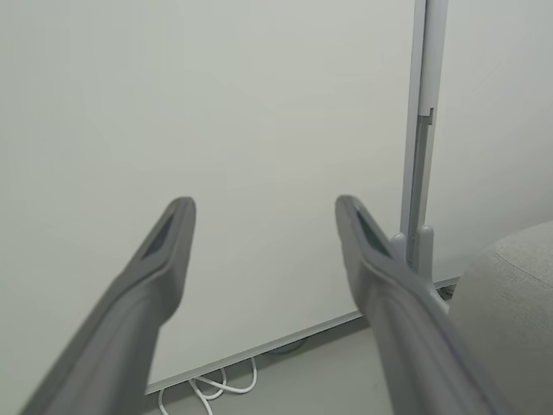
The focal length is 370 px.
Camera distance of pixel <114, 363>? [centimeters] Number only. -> 6.4
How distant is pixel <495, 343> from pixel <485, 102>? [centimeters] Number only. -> 51.5
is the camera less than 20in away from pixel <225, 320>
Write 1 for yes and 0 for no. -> 0
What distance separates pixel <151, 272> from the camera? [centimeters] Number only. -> 8.0
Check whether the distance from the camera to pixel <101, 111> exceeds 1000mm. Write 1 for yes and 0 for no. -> 0
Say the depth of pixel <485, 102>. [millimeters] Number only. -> 780
